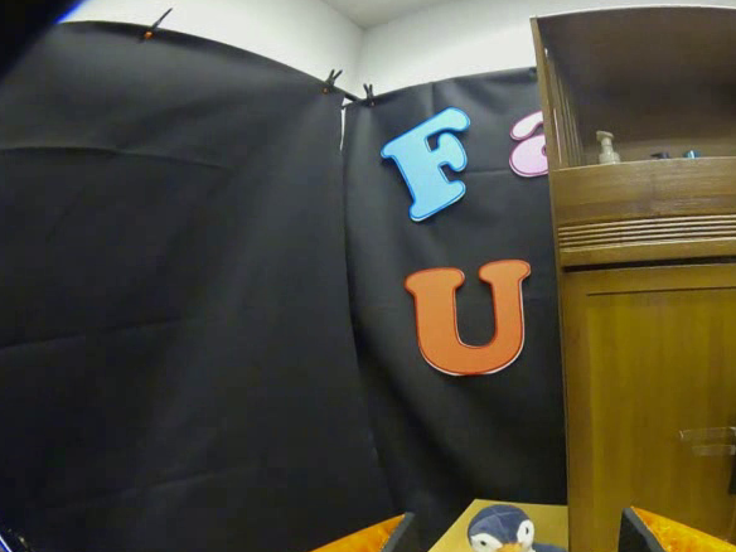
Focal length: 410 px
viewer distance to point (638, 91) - 69.6cm
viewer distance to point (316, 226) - 98.3cm
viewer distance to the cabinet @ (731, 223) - 32.8cm
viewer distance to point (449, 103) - 107.7cm
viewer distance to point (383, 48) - 131.4cm
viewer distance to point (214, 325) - 76.9cm
